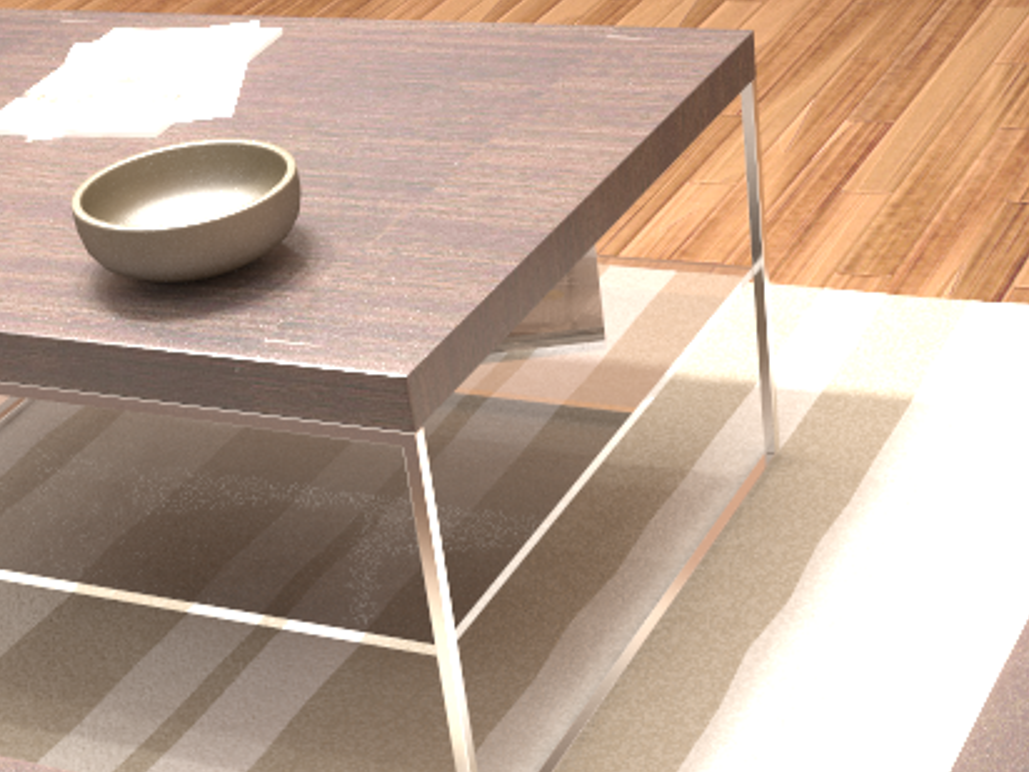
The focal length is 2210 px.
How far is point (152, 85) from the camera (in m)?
2.655
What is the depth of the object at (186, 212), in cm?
214.3
